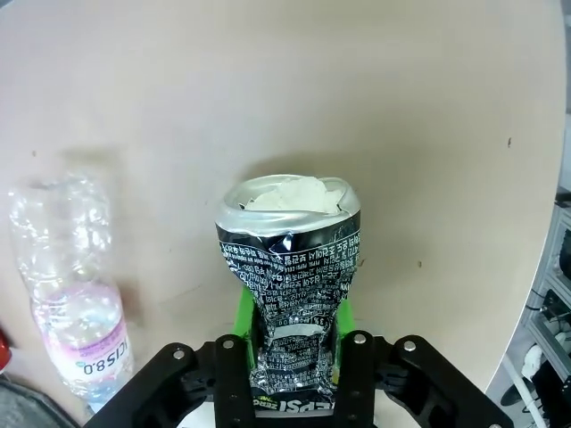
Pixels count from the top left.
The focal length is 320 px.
true distance the surface at (234, 366) to the crushed dark can near (291, 267) = 3.7 centimetres
the crushed dark can near (291, 267) z-depth = 10.7 centimetres
the surface at (21, 322)/the surface at (90, 275) closer to camera = The surface at (90, 275)
